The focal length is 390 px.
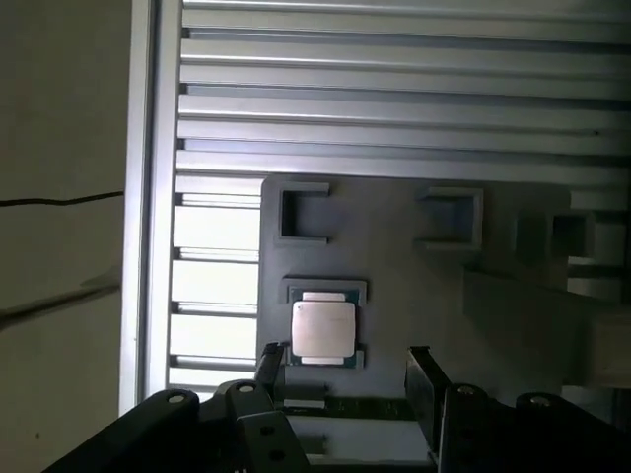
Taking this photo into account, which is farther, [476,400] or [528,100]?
[528,100]

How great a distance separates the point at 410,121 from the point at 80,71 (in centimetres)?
118.1

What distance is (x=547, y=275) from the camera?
27.3 centimetres

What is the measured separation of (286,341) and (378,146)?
0.153 meters

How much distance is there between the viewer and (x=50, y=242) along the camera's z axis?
111.2 cm

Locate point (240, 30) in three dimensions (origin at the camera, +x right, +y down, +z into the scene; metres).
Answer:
(-0.055, -0.152, 0.278)

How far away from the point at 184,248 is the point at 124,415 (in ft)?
0.660

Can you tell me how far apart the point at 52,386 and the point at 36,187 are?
0.585 metres

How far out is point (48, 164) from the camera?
110.7cm

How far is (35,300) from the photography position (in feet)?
3.667

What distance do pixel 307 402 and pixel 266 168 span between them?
16.2 cm

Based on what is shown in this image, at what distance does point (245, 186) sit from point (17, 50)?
4.139ft

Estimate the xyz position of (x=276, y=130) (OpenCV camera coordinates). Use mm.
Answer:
(-29, -79, 279)

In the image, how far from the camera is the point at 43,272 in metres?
1.114

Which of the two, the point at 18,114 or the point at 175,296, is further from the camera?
the point at 18,114

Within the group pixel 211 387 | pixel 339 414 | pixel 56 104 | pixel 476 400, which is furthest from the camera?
pixel 56 104

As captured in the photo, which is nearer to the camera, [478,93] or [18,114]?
[478,93]

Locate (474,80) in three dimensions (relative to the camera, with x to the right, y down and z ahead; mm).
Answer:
(113, -115, 276)

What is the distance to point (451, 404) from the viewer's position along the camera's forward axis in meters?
0.104

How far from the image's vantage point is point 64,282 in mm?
1115

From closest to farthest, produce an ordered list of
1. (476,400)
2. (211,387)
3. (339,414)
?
1. (476,400)
2. (339,414)
3. (211,387)

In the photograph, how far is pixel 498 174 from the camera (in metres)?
0.277

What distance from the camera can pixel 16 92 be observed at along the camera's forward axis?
1.107m
